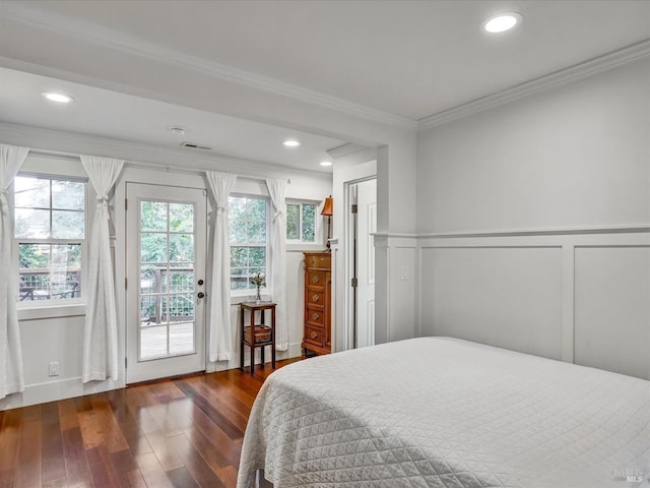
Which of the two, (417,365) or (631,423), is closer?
(631,423)

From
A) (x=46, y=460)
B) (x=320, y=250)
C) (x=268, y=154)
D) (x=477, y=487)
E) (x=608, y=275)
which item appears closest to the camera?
(x=477, y=487)

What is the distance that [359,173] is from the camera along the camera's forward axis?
366 cm

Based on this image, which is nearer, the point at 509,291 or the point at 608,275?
the point at 608,275

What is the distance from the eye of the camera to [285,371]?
195 cm

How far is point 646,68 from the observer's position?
6.26ft

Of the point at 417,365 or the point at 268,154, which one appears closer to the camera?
the point at 417,365

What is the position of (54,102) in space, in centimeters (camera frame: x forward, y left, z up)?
(275, 196, 102)

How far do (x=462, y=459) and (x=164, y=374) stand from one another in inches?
142

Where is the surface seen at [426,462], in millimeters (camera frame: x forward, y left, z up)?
(1195, -317, -684)

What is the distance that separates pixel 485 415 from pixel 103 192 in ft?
11.9

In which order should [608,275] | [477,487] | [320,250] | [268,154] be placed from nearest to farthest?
[477,487], [608,275], [268,154], [320,250]

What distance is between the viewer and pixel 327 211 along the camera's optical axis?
189 inches

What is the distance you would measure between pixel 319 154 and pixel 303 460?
10.6 feet

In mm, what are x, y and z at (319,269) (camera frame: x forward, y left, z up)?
(4613, 68, -314)

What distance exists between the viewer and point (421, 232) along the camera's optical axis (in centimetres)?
307

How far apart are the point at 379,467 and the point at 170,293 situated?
3316mm

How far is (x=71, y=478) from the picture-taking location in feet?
7.41

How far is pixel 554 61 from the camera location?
6.76ft

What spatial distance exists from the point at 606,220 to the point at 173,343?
12.8 ft

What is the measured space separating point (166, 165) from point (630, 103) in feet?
12.6

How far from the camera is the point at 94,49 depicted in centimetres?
180

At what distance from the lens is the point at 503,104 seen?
8.28ft
